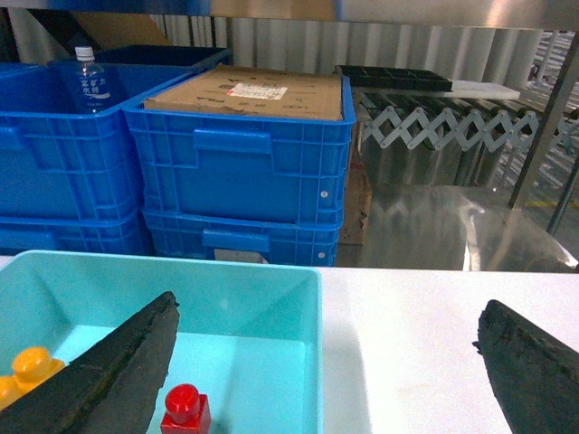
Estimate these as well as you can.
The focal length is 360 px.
Query: What's the distance from my viewpoint to the red block located at [186, 412]? (Unit: millimetres) Digits only.
Result: 282
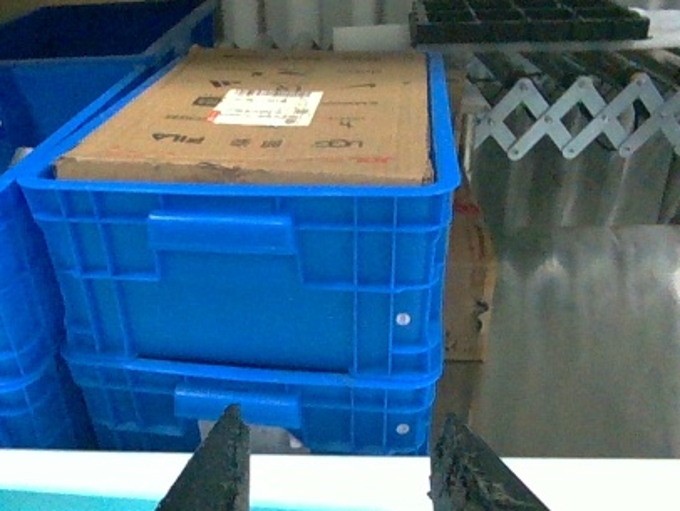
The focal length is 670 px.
Query: What's the distance from my viewpoint to the spot at pixel [437, 364]? (Unit: millimetres) Digits only.
Result: 533
